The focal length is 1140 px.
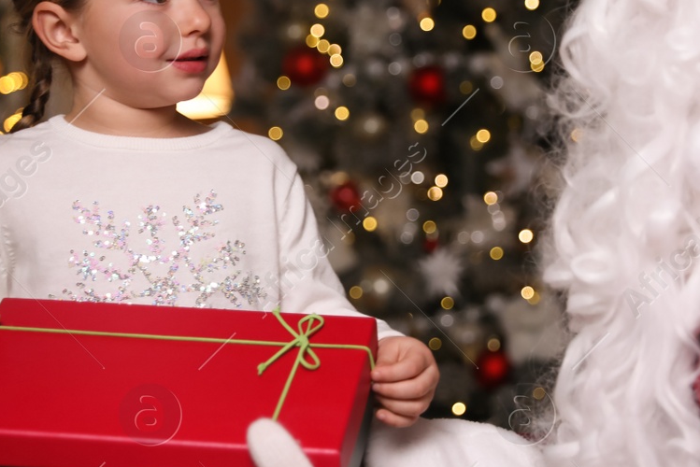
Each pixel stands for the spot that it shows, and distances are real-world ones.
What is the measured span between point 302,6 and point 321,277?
222cm

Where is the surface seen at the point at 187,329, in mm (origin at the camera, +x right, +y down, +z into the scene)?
(-173, 102, 1212)

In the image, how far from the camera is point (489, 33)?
11.1ft

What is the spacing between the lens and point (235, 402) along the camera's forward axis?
113 cm

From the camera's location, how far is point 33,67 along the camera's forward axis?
158 centimetres

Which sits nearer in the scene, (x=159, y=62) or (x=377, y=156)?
(x=159, y=62)

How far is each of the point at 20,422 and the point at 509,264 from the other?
2413 mm

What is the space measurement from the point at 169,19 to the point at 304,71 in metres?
2.20

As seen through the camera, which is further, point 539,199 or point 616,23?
point 539,199

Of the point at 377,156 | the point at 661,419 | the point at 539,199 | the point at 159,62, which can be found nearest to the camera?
the point at 661,419

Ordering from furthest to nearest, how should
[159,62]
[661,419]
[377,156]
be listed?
[377,156] → [159,62] → [661,419]

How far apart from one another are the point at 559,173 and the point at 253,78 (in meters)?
2.35

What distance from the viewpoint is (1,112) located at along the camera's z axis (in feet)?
17.6

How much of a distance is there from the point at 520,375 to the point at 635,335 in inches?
88.7

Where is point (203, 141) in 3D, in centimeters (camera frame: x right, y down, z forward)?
(-19, -12, 147)

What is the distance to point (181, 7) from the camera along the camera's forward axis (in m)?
1.38

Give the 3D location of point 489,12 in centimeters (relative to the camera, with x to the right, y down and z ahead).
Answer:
(40, -63, 326)

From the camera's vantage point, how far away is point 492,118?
11.4 feet

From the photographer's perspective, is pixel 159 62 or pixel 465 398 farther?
pixel 465 398

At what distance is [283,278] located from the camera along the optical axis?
149 cm

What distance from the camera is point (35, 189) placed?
4.59ft

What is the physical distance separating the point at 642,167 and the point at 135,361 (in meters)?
0.57

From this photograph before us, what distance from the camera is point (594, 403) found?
1228mm
